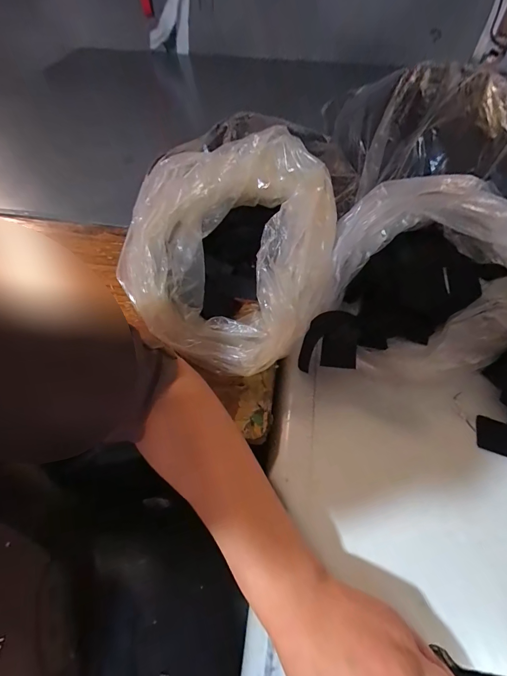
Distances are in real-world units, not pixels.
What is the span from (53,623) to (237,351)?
0.878 feet

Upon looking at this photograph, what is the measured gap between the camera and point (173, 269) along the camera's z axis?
0.44 metres

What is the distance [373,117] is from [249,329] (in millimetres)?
448

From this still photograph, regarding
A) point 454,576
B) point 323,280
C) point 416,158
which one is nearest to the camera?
point 454,576

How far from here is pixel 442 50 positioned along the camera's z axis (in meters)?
1.15

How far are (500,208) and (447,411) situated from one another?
0.26 m

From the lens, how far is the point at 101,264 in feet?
1.70

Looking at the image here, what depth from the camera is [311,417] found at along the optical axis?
0.38 metres

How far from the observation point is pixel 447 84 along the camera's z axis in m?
0.55

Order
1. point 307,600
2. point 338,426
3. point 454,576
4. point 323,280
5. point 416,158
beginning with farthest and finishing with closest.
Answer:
point 416,158
point 323,280
point 338,426
point 454,576
point 307,600

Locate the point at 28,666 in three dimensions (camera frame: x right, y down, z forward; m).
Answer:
(-0.141, 0.205, 0.216)

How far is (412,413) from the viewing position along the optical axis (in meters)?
0.38

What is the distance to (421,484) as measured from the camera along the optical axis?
13.41 inches

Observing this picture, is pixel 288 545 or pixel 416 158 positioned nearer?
pixel 288 545

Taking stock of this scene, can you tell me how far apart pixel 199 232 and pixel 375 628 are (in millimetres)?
425

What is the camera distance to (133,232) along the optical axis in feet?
1.34

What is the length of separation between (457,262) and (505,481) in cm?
32.6

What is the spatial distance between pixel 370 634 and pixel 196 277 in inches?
14.52

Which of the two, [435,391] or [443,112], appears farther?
[443,112]

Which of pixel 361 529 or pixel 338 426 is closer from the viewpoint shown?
pixel 361 529

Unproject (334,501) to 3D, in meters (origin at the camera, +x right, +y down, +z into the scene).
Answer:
(0.079, 0.159, 0.335)

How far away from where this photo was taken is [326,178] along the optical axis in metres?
0.41

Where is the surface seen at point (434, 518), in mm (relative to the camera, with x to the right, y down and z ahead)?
(168, 168, 320)
